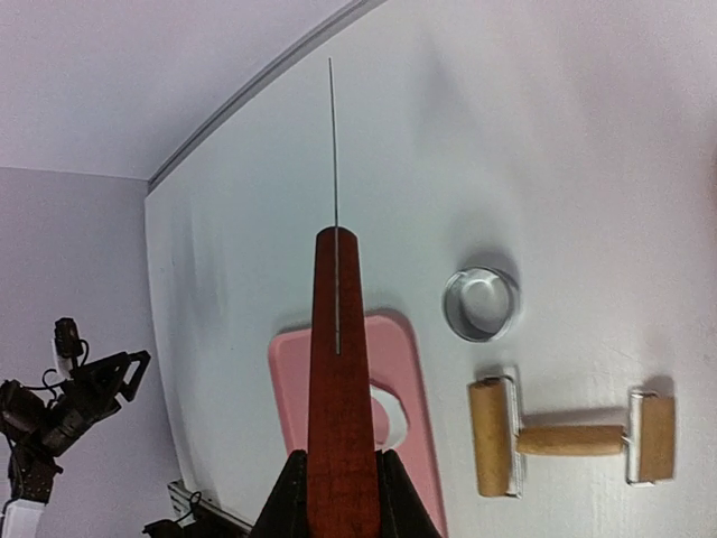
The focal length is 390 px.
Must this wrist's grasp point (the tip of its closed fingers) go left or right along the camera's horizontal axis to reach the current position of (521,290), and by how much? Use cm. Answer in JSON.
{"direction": "right", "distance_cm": 14.0}

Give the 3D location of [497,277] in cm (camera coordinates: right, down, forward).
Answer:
(12.4, 0.6, 31.0)

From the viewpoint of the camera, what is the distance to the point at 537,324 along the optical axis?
0.290 meters

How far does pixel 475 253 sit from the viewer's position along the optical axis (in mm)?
327

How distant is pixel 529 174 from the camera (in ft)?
0.961

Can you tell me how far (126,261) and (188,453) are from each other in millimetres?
459

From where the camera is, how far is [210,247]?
0.620 meters

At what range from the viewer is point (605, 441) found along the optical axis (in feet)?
0.728

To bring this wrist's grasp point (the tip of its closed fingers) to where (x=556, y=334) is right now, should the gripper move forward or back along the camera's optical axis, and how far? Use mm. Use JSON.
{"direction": "forward", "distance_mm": 186}

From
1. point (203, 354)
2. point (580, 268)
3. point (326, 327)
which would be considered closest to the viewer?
point (326, 327)

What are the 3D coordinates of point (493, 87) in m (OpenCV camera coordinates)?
(0.130, -0.165, 0.308)

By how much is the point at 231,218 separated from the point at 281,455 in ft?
1.194

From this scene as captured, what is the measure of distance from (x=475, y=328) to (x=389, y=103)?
24.5 cm

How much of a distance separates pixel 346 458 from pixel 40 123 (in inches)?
30.01

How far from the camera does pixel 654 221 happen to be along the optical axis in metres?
0.226

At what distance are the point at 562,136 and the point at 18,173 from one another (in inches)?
38.61

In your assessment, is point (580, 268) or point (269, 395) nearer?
point (580, 268)

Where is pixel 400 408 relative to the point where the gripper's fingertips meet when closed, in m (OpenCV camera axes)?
(0.048, 0.088, 0.276)

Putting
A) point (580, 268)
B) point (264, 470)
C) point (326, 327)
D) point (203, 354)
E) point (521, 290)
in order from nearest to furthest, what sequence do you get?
1. point (326, 327)
2. point (580, 268)
3. point (521, 290)
4. point (264, 470)
5. point (203, 354)

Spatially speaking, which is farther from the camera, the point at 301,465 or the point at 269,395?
the point at 269,395

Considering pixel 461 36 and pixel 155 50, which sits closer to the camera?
pixel 461 36

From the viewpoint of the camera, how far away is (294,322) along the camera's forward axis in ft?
1.575

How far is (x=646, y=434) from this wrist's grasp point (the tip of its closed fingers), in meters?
0.240

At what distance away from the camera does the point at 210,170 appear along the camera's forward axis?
0.625 meters

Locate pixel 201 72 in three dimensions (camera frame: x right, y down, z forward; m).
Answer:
(-0.234, -0.310, 0.521)

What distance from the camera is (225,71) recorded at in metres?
0.535

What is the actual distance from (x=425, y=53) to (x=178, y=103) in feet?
1.474
